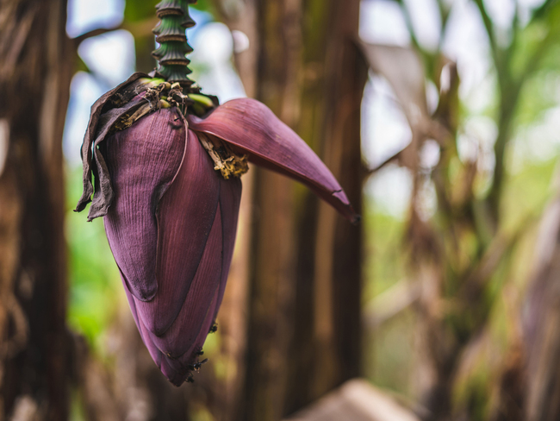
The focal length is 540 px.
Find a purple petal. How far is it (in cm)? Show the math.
Position in the image: (182, 234)
Opposite edges: (158, 334), (196, 135)
Apparent span = √((196 - 158)² + (334 - 135)²) = 203 px
True span ≈ 14.6 cm
Depth = focal length · true span / apparent span = 540 · 14.6 / 203 = 38.8 cm
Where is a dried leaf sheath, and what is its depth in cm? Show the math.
Position in the image: (93, 129)
Opposite edges: (76, 210), (136, 72)
Apparent span = √((136 - 76)² + (210 - 72)²) = 150 px
True span ≈ 10.4 cm
Depth = focal length · true span / apparent span = 540 · 10.4 / 150 = 37.4 cm
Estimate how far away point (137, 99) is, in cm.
38.7
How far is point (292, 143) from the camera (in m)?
0.401
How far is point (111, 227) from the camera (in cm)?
39.0
